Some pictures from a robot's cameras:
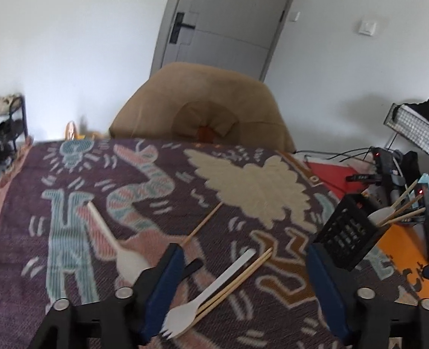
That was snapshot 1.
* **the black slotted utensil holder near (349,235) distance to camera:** 27.0 centimetres
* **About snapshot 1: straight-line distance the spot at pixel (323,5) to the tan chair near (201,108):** 118.5 centimetres
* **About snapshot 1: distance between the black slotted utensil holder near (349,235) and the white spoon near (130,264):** 29.0 centimetres
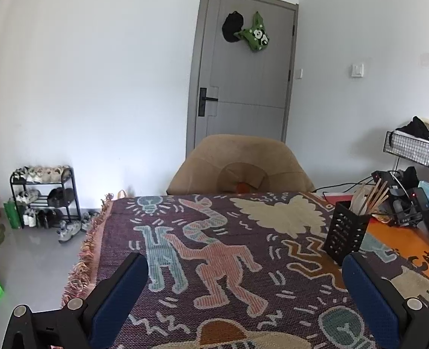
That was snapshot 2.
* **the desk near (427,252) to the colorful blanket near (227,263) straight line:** 57.4 centimetres
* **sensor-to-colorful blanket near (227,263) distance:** 43.0 centimetres
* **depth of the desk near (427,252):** 42.2 centimetres
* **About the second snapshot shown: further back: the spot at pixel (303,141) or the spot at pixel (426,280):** The spot at pixel (303,141)
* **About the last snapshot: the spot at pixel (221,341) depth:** 26.1 centimetres
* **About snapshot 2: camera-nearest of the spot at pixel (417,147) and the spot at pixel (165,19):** The spot at pixel (417,147)
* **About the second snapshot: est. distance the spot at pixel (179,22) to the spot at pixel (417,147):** 179.0 centimetres
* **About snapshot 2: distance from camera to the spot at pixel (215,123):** 189.1 centimetres
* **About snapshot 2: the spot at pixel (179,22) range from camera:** 155.7 centimetres
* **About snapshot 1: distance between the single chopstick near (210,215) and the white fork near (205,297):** 14.8 centimetres
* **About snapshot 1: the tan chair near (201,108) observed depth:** 70.7 centimetres
